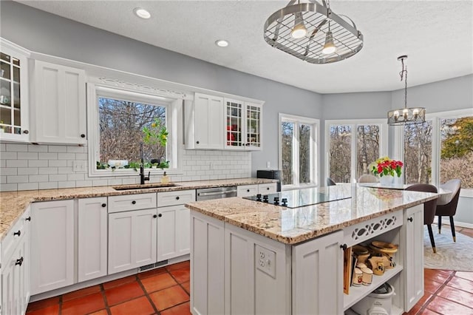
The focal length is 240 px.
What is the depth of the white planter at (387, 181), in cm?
397.5
